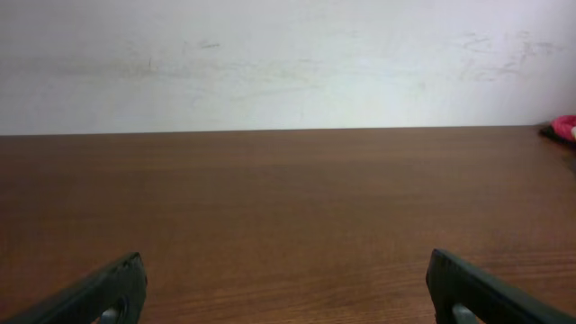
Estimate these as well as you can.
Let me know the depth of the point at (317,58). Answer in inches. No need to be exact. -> 24
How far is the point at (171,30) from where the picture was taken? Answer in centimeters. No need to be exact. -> 54
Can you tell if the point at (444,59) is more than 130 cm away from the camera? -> No
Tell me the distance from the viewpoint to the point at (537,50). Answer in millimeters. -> 677
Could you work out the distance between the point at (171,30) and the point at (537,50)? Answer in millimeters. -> 813
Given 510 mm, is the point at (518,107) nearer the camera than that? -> No
